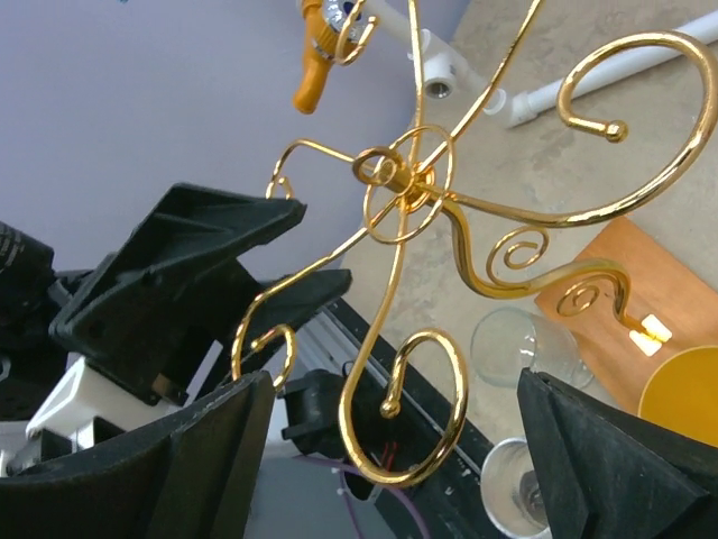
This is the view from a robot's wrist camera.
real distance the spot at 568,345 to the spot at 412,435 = 26 cm
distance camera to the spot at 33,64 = 57 cm
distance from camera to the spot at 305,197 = 77 cm
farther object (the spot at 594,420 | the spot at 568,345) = the spot at 568,345
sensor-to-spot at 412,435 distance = 59 cm
